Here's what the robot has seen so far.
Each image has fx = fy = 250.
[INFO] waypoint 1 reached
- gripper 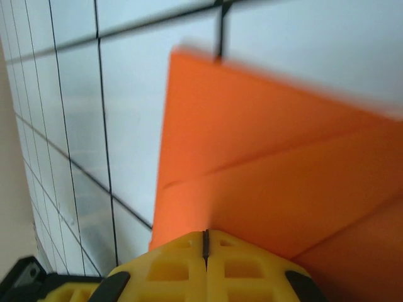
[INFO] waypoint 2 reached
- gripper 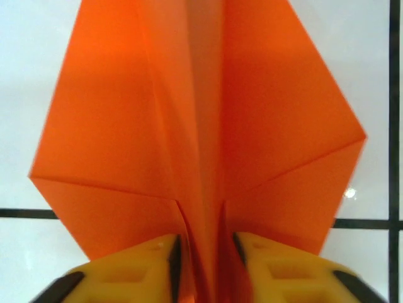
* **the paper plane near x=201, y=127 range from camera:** 0.088 meters
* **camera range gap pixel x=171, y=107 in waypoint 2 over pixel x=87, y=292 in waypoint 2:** 0.034 meters
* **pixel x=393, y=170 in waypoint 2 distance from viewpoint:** 0.096 meters
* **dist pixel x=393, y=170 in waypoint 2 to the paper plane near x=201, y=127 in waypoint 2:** 0.077 meters
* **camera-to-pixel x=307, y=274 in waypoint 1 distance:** 0.062 meters
